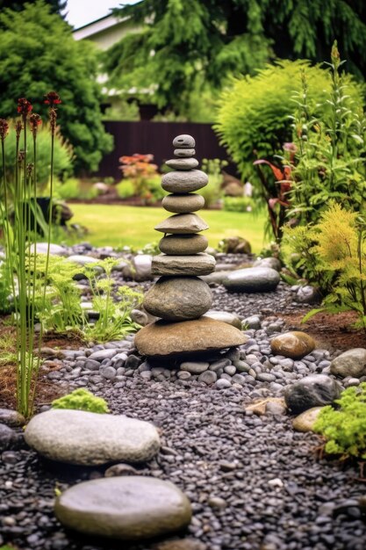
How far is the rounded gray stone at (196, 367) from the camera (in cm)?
511.3
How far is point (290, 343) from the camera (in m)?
5.48
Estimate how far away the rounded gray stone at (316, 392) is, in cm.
439.1
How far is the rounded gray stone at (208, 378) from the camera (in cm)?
497.7
